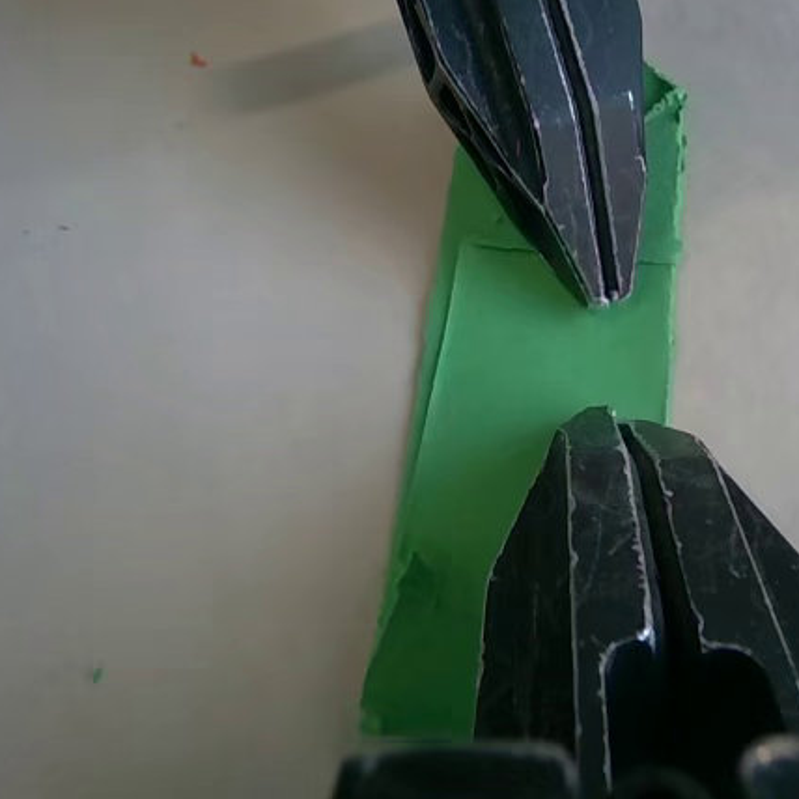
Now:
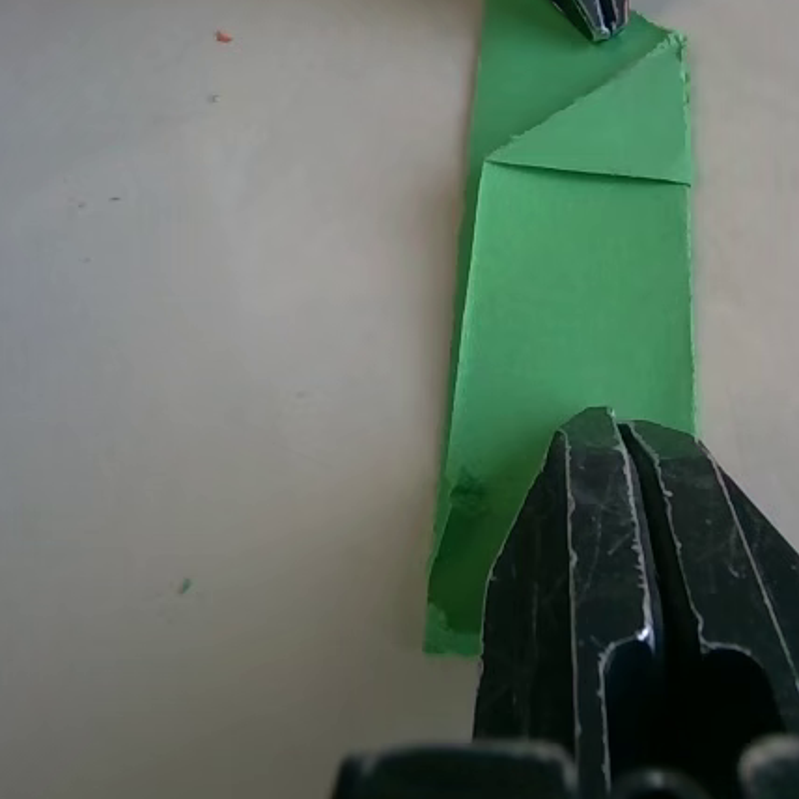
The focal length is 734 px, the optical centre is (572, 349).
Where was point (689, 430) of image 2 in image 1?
hidden
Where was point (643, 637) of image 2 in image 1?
on the gripper
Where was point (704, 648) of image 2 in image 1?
on the gripper
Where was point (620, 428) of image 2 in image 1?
on the gripper
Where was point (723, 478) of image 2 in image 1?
on the gripper
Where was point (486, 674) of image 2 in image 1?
on the gripper
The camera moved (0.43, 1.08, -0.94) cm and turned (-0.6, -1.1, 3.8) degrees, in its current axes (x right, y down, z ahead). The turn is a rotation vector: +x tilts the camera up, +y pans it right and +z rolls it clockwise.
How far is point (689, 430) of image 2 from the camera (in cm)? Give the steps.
In image 1: hidden, so can't triangulate
Depth by eye ≈ 10.8 cm
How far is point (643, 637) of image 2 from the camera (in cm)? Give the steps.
In image 1: it moves with the camera, so can't triangulate
Depth by eye ≈ 5.8 cm
